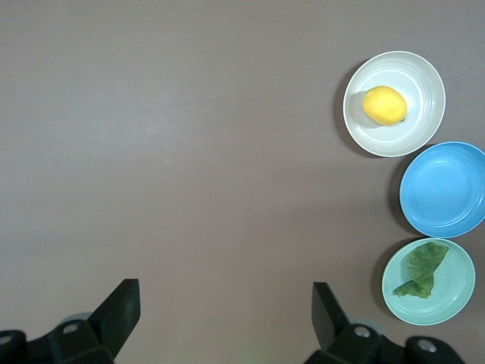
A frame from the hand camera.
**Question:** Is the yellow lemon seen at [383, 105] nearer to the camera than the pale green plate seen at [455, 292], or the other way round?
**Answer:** Closer: the yellow lemon

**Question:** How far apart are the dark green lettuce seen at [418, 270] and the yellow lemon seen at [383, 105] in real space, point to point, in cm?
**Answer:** About 36.2 cm apart.

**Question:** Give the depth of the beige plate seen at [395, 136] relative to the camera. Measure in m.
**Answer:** Around 0.581 m.

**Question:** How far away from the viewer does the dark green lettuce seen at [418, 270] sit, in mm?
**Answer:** The dark green lettuce seen at [418, 270] sits about 623 mm away.

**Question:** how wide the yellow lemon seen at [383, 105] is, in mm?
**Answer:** About 80 mm.

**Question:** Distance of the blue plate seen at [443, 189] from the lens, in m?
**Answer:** I'd say 0.601 m.

